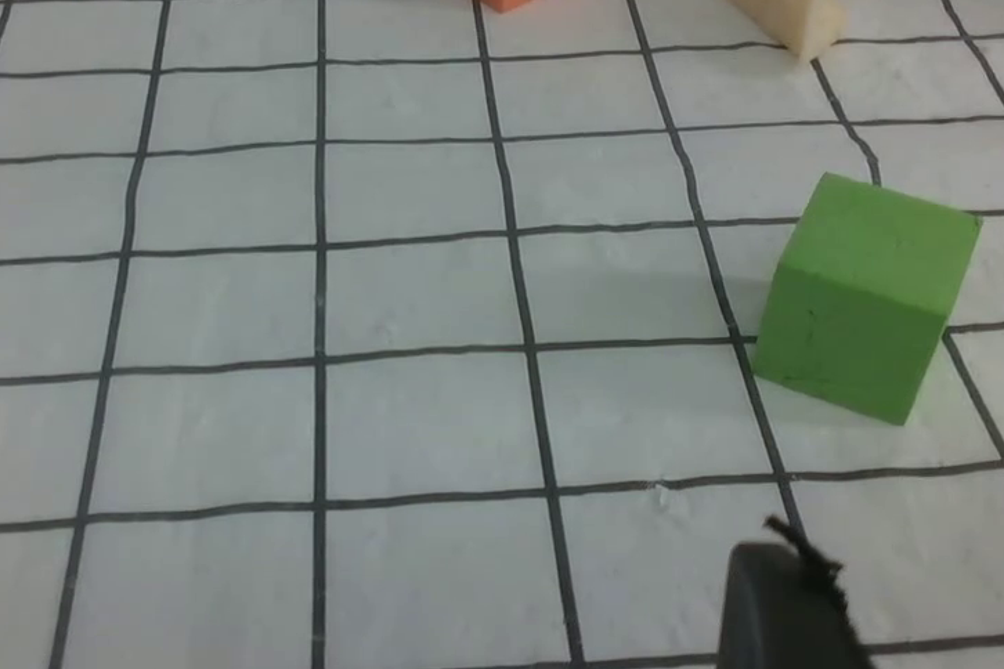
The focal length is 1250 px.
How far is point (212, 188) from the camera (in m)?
0.33
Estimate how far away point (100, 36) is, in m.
0.39
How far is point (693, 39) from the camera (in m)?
0.38
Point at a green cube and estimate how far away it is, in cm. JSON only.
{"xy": [865, 296], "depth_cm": 25.7}
